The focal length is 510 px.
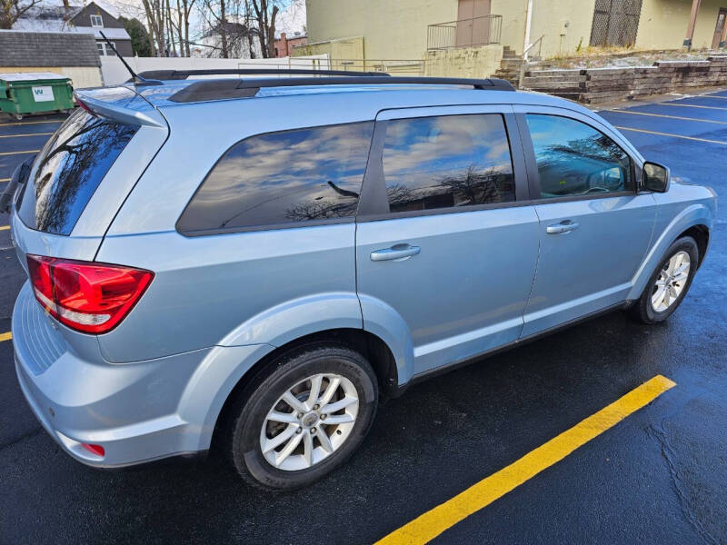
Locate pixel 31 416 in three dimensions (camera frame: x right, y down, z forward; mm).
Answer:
(-1850, 802, 2842)

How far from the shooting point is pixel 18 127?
13891mm

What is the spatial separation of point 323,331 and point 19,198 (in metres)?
1.59

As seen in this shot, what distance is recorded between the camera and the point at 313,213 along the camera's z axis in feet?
7.04

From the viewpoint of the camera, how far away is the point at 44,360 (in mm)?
2004

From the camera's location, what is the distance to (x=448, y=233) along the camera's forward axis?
2.43 meters

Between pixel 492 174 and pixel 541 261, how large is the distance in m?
0.57

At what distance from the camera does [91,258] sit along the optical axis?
1.74 metres

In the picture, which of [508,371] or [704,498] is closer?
[704,498]

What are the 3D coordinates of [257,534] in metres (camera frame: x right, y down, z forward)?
(-0.45, 1.11, 2.17)

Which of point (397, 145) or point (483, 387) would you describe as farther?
point (483, 387)

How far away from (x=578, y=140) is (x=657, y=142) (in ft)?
32.0

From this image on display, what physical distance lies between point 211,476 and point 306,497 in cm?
48

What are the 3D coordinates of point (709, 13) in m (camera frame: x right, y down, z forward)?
(18.92, -14.20, 27.92)

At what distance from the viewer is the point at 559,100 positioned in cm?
306

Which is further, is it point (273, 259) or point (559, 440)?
point (559, 440)

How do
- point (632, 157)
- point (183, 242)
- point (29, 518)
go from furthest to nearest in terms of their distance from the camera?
point (632, 157) > point (29, 518) > point (183, 242)

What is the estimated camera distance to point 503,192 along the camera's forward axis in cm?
271

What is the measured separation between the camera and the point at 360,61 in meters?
29.0

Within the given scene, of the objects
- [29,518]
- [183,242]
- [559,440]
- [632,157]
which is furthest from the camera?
[632,157]

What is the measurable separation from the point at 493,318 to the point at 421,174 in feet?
3.07

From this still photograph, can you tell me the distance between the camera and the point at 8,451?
258 cm

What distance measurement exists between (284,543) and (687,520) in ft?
5.82
